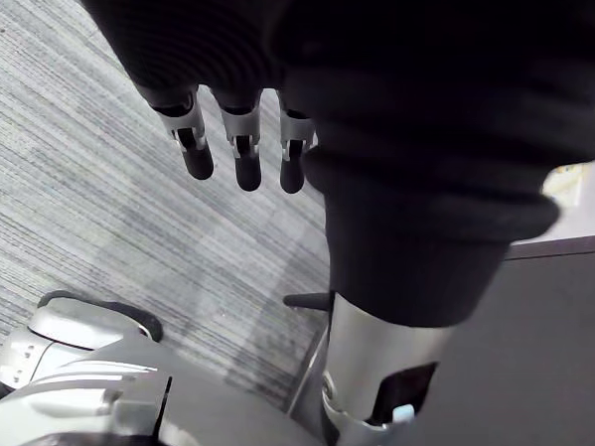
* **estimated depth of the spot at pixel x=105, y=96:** 58 cm.
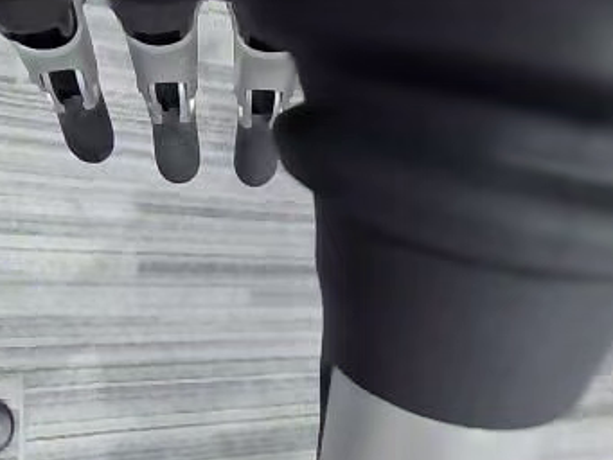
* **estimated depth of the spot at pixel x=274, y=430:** 68 cm.
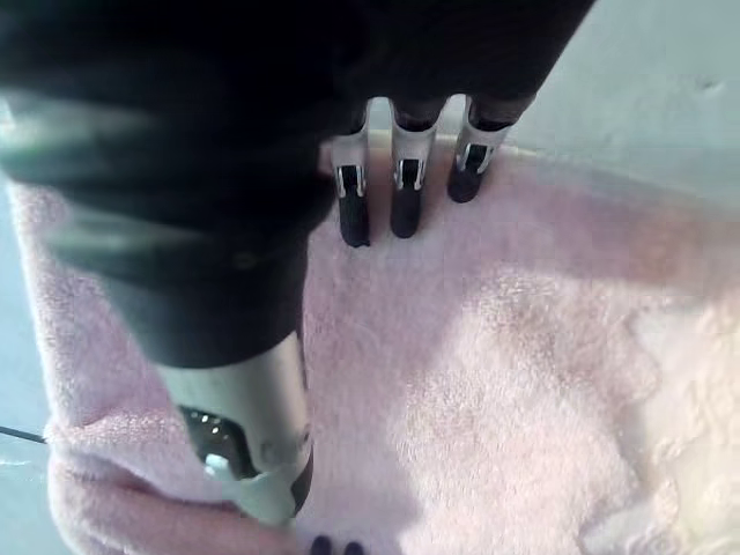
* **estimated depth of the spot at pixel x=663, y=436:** 19 cm.
